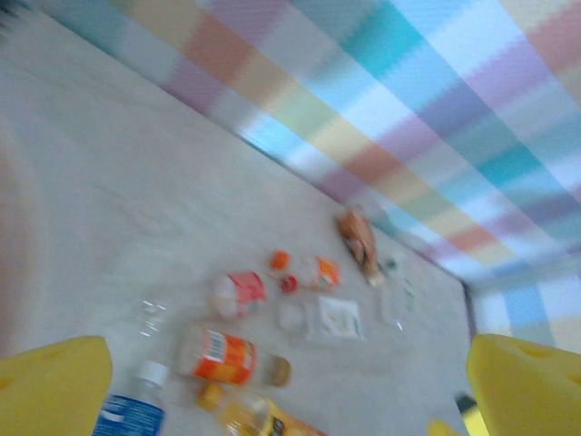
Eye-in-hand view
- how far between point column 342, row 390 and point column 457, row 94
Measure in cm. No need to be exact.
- 51 cm
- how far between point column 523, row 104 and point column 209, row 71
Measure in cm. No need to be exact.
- 50 cm
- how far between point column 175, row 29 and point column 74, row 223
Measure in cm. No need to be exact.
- 32 cm
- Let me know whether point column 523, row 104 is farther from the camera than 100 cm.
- No
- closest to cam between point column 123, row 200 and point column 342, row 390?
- Point column 123, row 200
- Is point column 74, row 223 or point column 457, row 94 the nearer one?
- Point column 74, row 223
